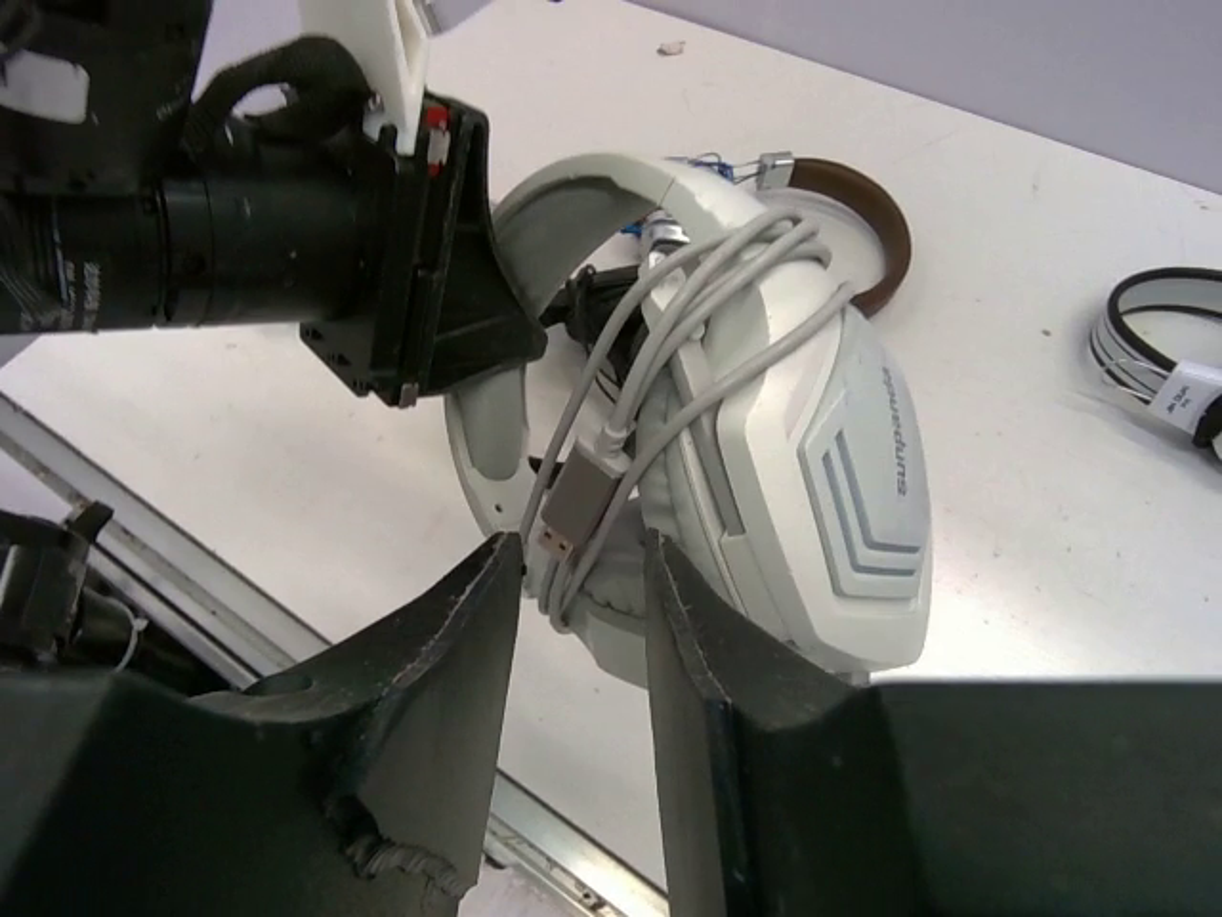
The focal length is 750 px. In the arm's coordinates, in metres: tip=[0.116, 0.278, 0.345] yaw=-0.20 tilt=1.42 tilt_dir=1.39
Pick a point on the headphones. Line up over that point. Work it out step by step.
Headphones: at (778, 459)
Where the gripper would land: (647, 787)
Gap right in the picture ≈ 0.045 m
Gap up in the picture ≈ 0.034 m
Picture right, in the arm's axes = (cos(yaw), sin(yaw)) = (cos(-0.20), sin(-0.20)) = (0.980, -0.199)
Picture up, in the arm's axes = (-sin(yaw), cos(yaw)) = (0.199, 0.980)
Move = gap right × picture right + gap up × picture up = 0.045 × (0.980, -0.199) + 0.034 × (0.199, 0.980) = (0.051, 0.024) m
New position = tip + move = (0.116, 0.278) + (0.051, 0.024) = (0.167, 0.302) m
Length of the move = √(0.051² + 0.024²) = 0.056 m
Already lined up (within 0.02 m)? 0.056 ≥ 0.02, so no
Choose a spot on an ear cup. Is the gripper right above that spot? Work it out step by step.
Ear cup: at (669, 501)
Where the gripper would land: (647, 787)
Gap right in the picture ≈ 0.018 m
Gap up in the picture ≈ 0.032 m
Picture right, in the arm's axes = (cos(yaw), sin(yaw)) = (cos(-0.20), sin(-0.20)) = (0.980, -0.199)
Picture up, in the arm's axes = (-sin(yaw), cos(yaw)) = (0.199, 0.980)
Move = gap right × picture right + gap up × picture up = 0.018 × (0.980, -0.199) + 0.032 × (0.199, 0.980) = (0.024, 0.028) m
New position = tip + move = (0.116, 0.278) + (0.024, 0.028) = (0.140, 0.306) m
Length of the move = √(0.024² + 0.028²) = 0.037 m
Lined up (within 0.02 m)? 0.037 ≥ 0.02, so no
